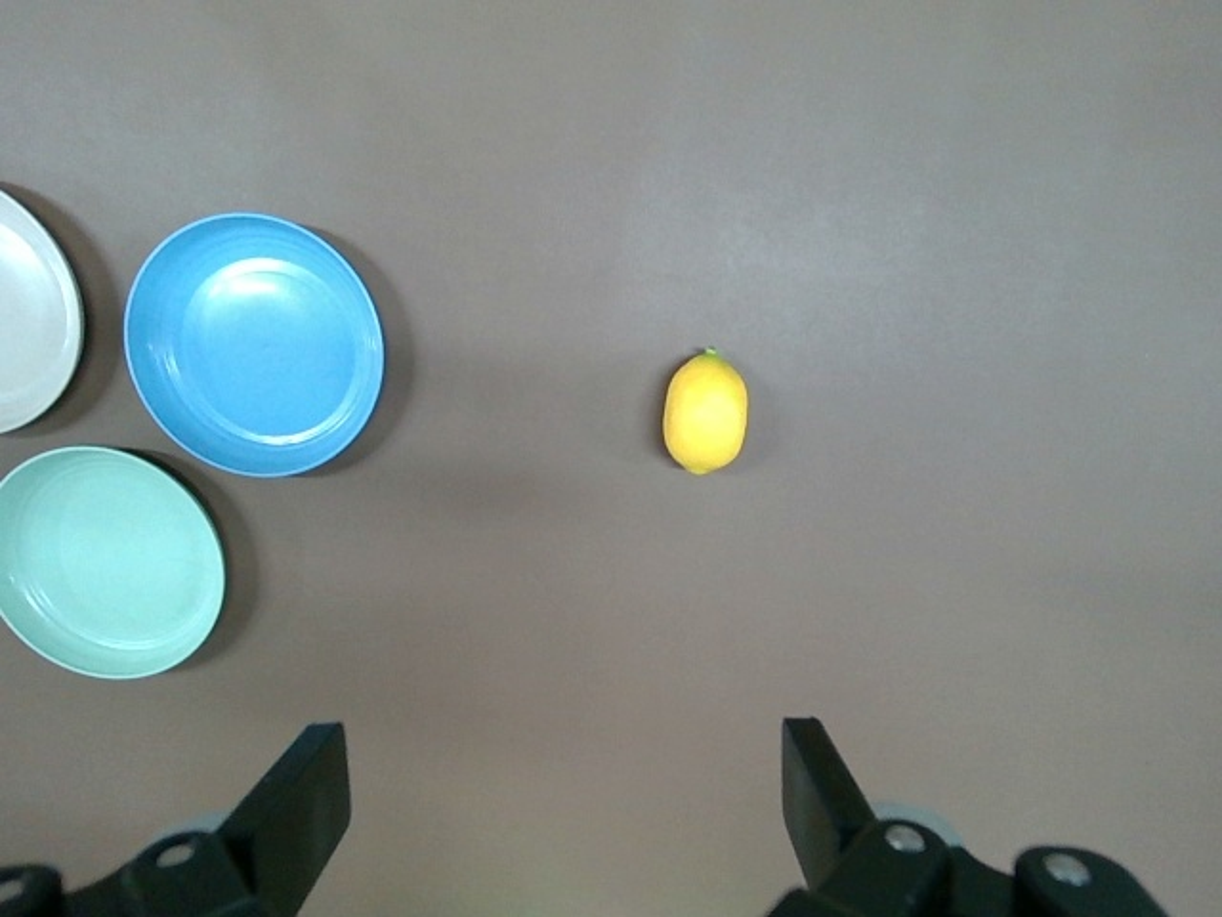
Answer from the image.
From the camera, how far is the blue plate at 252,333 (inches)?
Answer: 22.4 in
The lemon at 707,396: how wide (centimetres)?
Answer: 5.8 cm
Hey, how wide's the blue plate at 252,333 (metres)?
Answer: 0.197 m
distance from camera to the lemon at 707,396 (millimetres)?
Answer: 515 mm
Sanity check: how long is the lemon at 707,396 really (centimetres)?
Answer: 8.9 cm
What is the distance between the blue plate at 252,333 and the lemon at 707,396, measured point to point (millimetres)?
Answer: 352 mm
